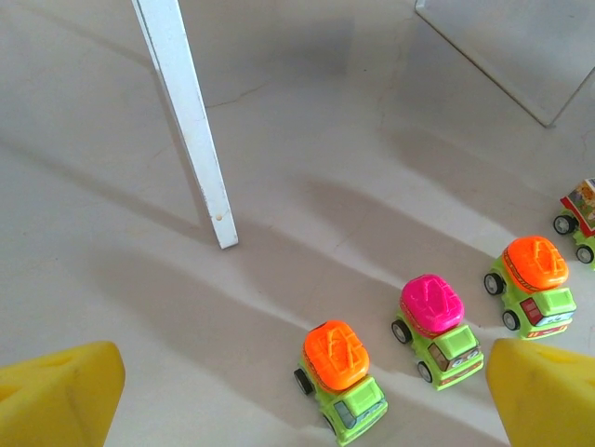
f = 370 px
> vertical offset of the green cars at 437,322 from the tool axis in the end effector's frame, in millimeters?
Down: 47 millimeters.
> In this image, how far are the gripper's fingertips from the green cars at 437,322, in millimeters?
105 millimeters.
